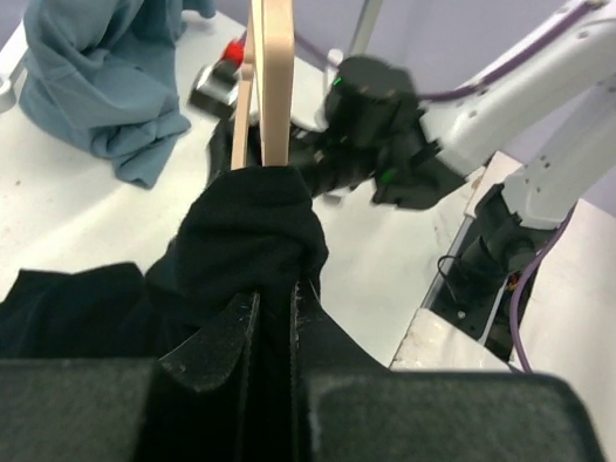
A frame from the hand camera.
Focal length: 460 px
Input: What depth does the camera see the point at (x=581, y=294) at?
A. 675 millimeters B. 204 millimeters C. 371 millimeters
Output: A. 675 millimeters
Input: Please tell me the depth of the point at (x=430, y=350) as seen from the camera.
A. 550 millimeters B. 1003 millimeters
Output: A. 550 millimeters
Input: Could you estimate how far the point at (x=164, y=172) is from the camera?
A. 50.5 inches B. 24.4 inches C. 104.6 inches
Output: B. 24.4 inches
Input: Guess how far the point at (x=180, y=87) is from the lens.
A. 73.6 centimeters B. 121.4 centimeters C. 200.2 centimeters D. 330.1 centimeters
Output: A. 73.6 centimeters
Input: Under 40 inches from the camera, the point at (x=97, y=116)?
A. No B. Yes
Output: B. Yes
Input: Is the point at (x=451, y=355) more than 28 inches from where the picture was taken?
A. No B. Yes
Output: A. No
